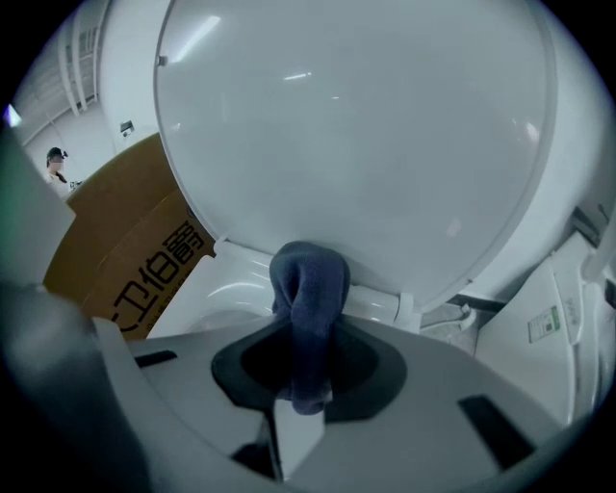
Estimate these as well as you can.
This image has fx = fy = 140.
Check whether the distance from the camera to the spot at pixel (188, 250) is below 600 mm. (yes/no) Yes.
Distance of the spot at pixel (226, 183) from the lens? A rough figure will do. 144 mm.
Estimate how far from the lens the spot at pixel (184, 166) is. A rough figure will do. 146 mm.
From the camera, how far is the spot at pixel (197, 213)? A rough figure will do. 214 mm.
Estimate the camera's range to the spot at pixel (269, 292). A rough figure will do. 187 mm.
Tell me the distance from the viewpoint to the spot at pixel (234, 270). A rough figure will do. 211 mm.
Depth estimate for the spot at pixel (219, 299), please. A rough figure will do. 193 mm.
